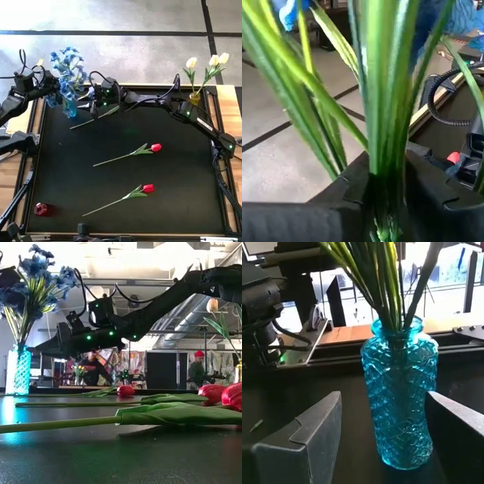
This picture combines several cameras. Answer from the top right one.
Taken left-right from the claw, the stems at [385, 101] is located 5 mm left.
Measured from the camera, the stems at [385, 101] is 79 mm away.
